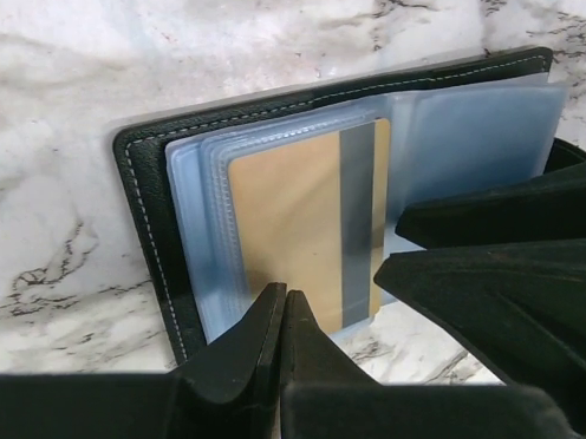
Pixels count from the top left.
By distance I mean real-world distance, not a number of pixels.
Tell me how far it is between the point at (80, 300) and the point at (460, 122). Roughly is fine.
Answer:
About 14 cm.
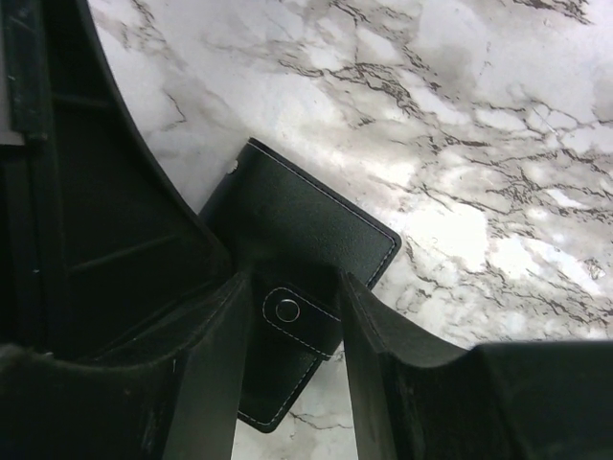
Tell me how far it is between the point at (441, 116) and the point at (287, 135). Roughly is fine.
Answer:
About 7 cm.
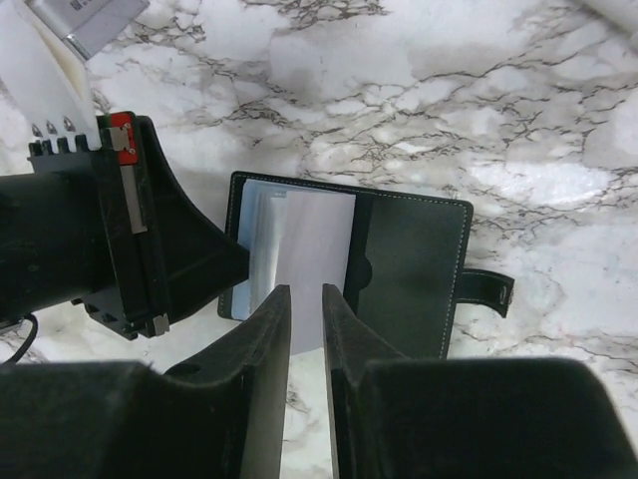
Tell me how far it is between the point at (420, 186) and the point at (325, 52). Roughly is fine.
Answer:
About 10 cm.
